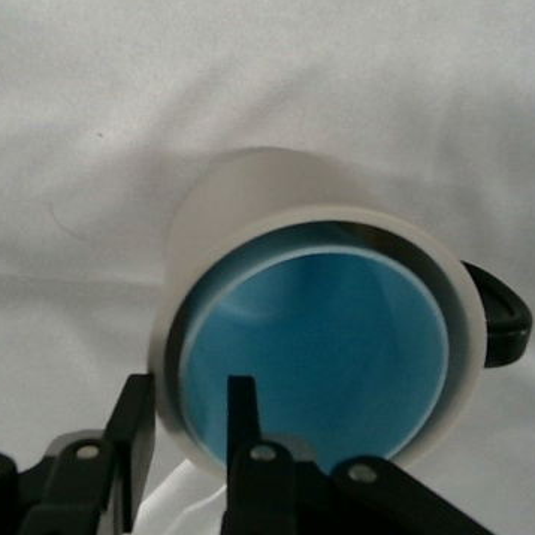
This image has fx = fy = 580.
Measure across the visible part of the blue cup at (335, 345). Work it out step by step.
Real size ≈ 7.5 cm
Opposite edges: (184, 337), (446, 352)
Apparent size = √((446 - 184)² + (352 - 337)²) = 262 px
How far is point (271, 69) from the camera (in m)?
0.218
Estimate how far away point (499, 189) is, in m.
0.244
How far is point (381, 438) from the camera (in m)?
0.172
